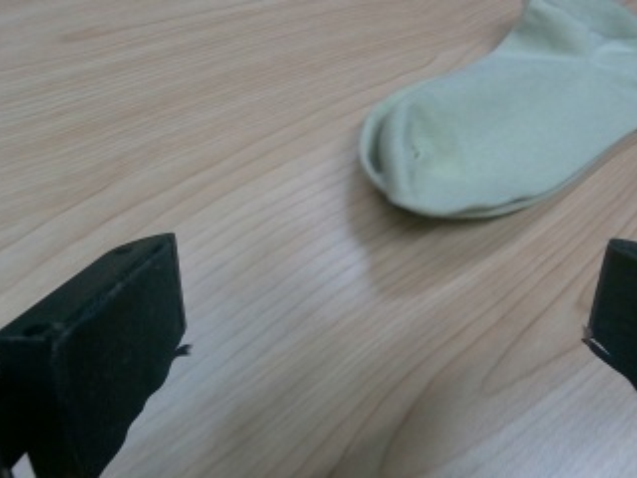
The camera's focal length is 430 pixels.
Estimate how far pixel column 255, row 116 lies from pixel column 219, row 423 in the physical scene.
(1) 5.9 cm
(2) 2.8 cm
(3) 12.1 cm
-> 3
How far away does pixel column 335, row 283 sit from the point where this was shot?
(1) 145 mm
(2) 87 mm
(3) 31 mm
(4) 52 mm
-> 1
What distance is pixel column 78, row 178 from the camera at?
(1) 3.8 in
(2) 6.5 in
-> 2
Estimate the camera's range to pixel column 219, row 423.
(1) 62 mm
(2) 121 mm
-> 2
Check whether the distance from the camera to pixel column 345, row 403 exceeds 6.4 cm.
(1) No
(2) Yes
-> 2
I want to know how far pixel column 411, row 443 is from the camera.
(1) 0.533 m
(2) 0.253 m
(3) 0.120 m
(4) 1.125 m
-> 3
